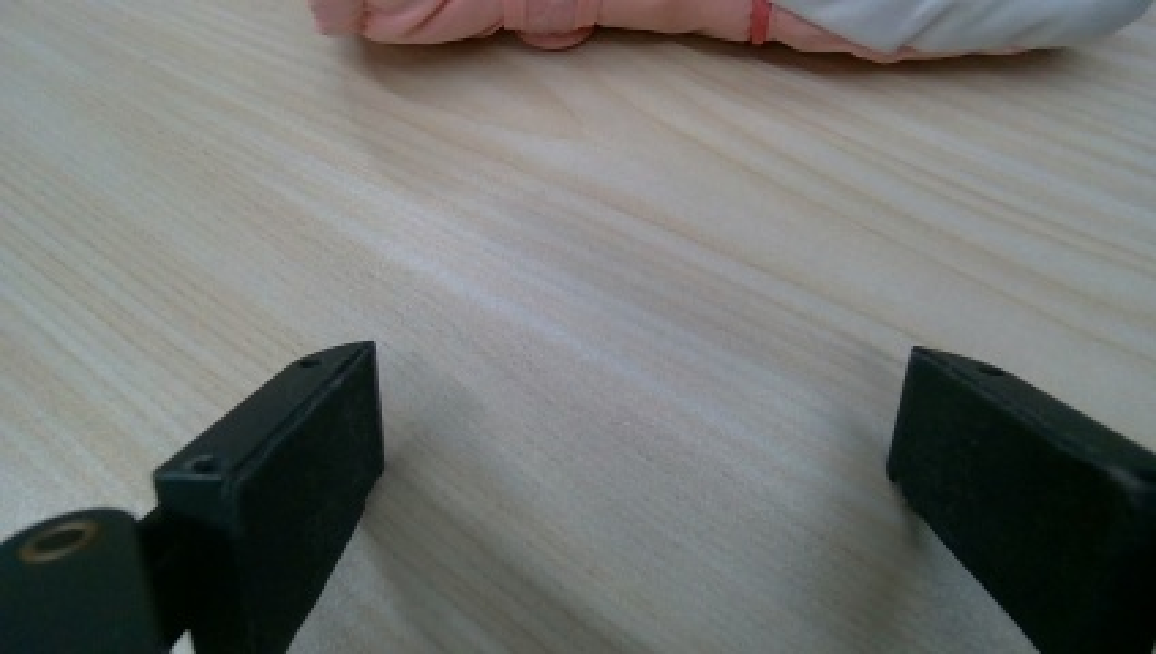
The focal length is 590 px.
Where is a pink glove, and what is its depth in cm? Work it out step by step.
Location: (890, 31)
Opposite edges: (323, 31), (1113, 31)
Size in the image = 1113 - 323 = 790 px
Actual size ≈ 17.3 cm
Distance from the camera = focal length * actual size / size in the image = 590 * 17.3 / 790 = 12.9 cm
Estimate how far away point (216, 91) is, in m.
0.14
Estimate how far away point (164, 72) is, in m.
0.14
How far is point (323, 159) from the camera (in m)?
0.13
